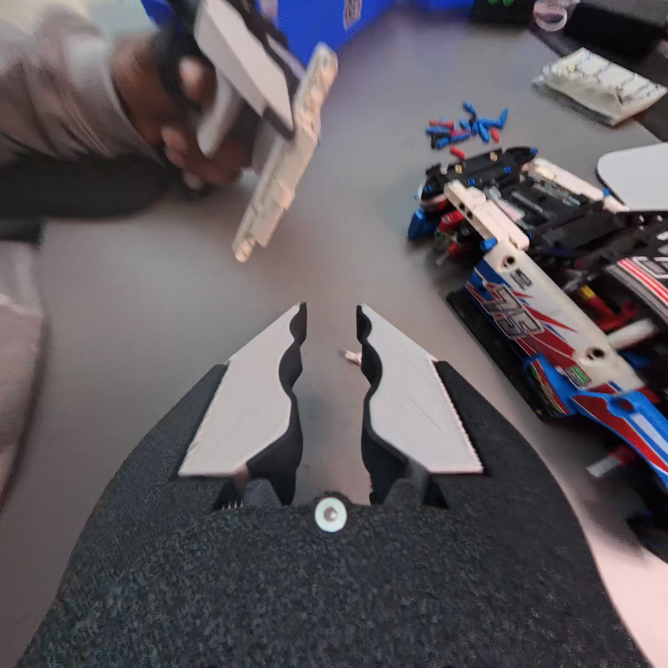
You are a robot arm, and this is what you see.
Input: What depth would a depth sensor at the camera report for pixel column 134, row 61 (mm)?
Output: 187 millimeters
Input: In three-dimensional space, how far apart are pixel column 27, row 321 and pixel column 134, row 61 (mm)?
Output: 190 millimeters
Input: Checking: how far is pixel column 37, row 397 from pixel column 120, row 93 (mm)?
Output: 221 millimeters
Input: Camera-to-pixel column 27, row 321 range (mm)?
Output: 192 millimeters
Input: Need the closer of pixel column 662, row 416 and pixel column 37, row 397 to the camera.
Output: pixel column 662, row 416
